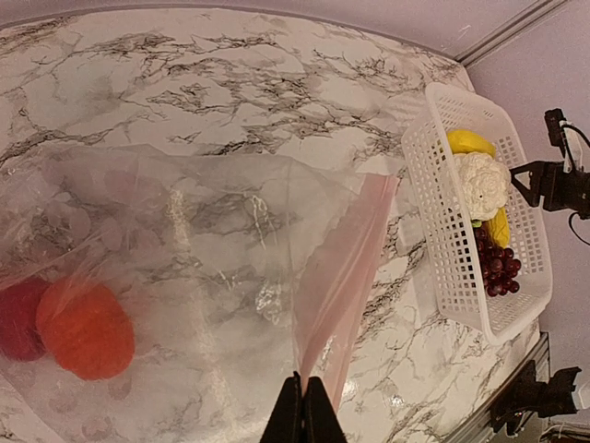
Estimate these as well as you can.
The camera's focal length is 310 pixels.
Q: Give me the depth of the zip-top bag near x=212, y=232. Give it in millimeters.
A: 299
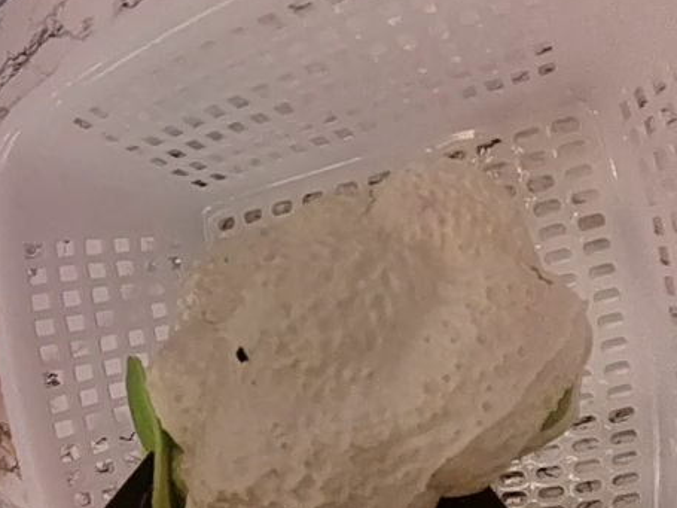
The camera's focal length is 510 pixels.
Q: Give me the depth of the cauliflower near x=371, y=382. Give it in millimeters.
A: 69
